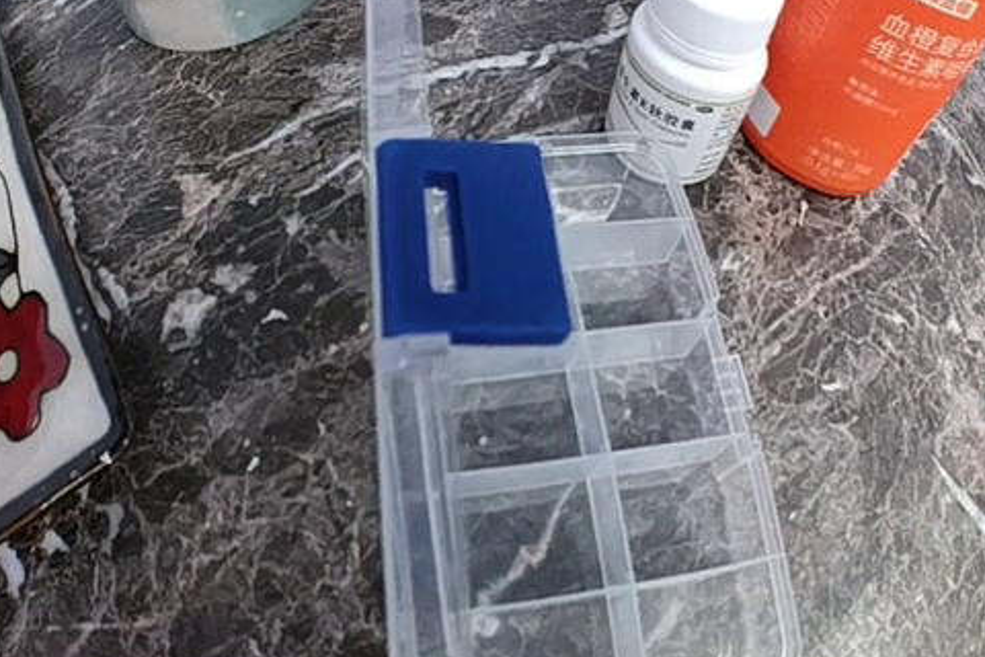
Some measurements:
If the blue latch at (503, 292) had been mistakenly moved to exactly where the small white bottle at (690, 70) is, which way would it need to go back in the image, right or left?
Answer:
left
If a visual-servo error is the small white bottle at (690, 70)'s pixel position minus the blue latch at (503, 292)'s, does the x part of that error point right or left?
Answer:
right
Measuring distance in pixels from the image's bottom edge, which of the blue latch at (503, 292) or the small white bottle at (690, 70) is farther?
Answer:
the small white bottle
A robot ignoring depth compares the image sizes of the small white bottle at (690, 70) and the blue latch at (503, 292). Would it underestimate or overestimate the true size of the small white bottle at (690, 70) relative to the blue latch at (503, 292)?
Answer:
underestimate
